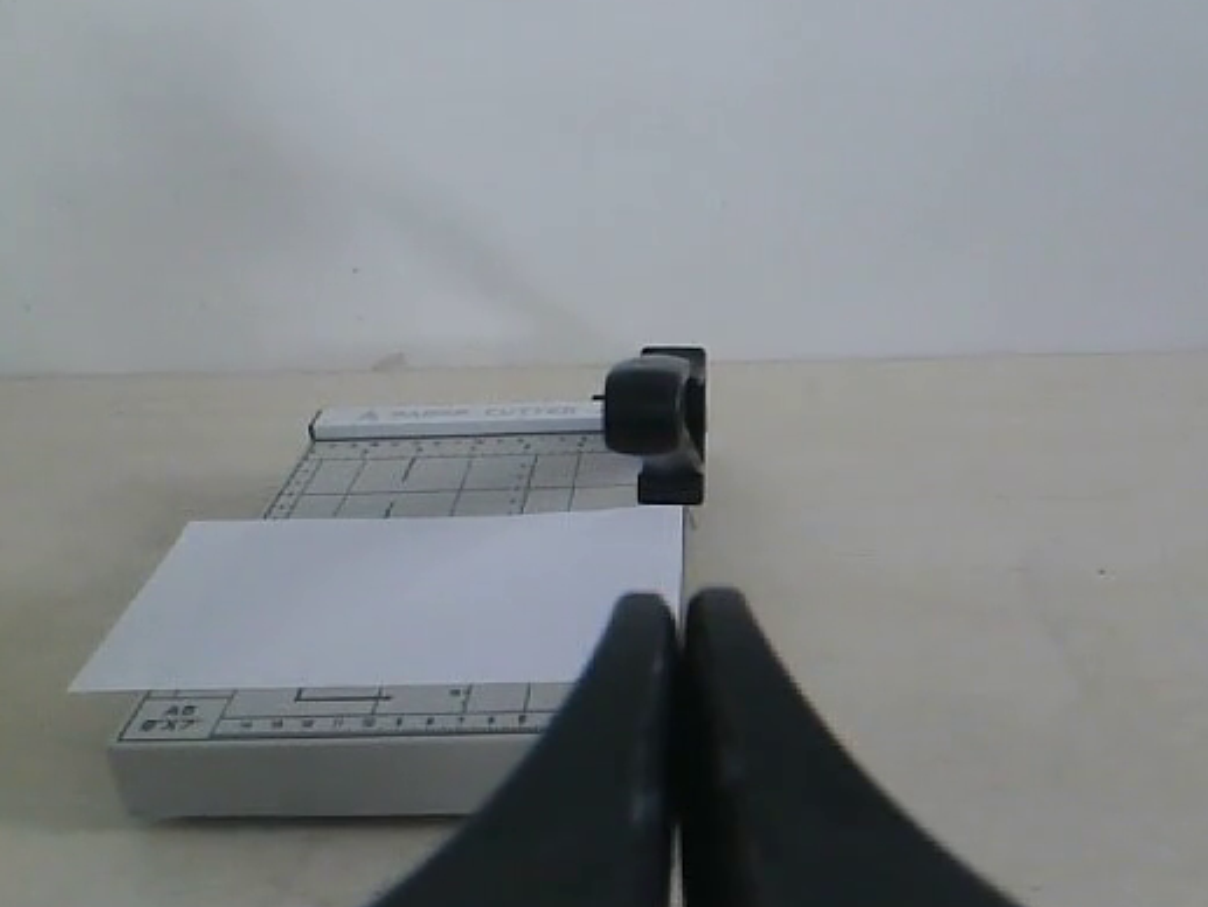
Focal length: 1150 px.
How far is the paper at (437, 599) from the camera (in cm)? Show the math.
Physical size ≈ 20.9 cm
Endpoints: (127, 610), (678, 592)
Size in the image = √((678 - 127)² + (610 - 592)²) = 551 px
Distance from the camera = focal length · physical size / size in the image = 1150 · 20.9 / 551 = 43.6 cm
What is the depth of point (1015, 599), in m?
0.478
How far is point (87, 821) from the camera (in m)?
0.396
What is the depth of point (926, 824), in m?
0.376
